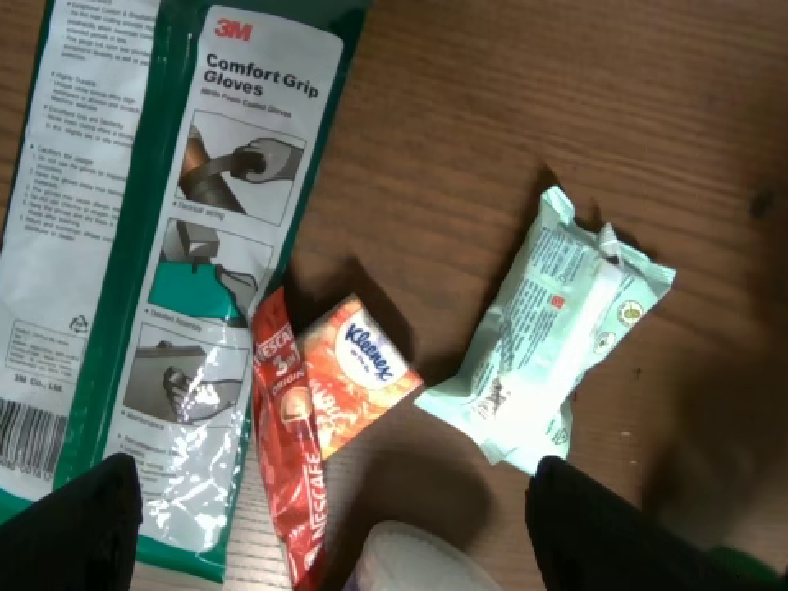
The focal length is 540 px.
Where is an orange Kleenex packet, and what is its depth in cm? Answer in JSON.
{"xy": [361, 376], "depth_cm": 24.3}
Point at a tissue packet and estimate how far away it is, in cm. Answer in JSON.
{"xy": [583, 286], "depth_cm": 24.7}
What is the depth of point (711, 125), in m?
0.28
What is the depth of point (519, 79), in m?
0.27
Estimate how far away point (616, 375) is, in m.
0.29
